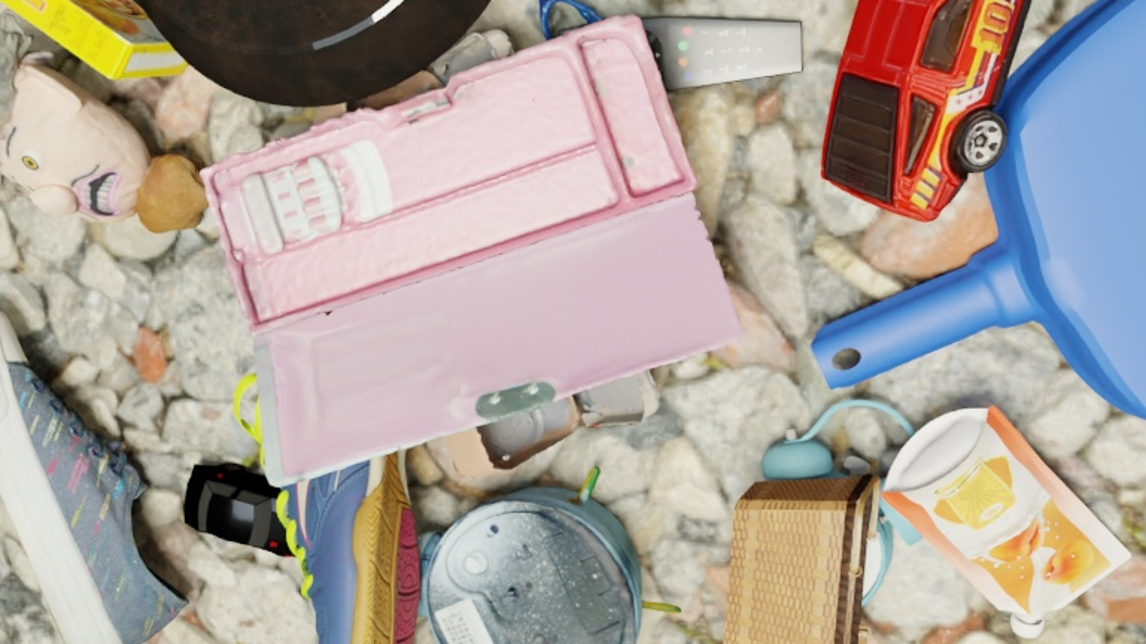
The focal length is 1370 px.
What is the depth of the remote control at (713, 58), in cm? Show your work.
Edge pixels: (653, 55), (802, 45)
Actual size parallel to the image plane ≈ 7.7 cm
Size in pixels = sqrt((802 - 653)^2 + (55 - 45)^2) = 149 px
Distance from the camera = focal length * actual size / size in pixels = 1370 * 7.7 / 149 = 70.8 cm
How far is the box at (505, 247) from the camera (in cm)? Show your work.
Edge pixels: (246, 318), (693, 175)
Actual size parallel to the image plane ≈ 22.5 cm
Size in pixels = sqrt((693 - 246)^2 + (318 - 175)^2) = 469 px
Distance from the camera = focal length * actual size / size in pixels = 1370 * 22.5 / 469 = 65.7 cm
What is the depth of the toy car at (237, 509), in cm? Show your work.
Edge pixels: (183, 504), (286, 533)
Actual size parallel to the image plane ≈ 6.3 cm
Size in pixels = sqrt((286 - 183)^2 + (533 - 504)^2) = 107 px
Distance from the camera = focal length * actual size / size in pixels = 1370 * 6.3 / 107 = 80.7 cm
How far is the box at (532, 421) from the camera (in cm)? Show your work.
Edge pixels: (422, 72), (575, 431)
Actual size parallel to the image plane ≈ 20.4 cm
Size in pixels = sqrt((575 - 422)^2 + (431 - 72)^2) = 390 px
Distance from the camera = focal length * actual size / size in pixels = 1370 * 20.4 / 390 = 71.7 cm
